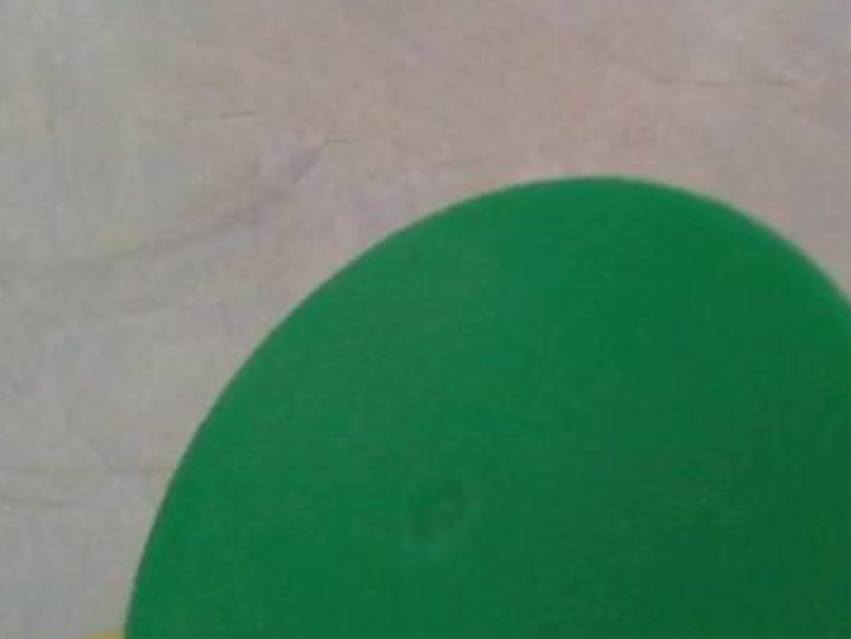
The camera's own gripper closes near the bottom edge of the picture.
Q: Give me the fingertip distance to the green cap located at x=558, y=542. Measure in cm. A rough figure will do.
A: 5
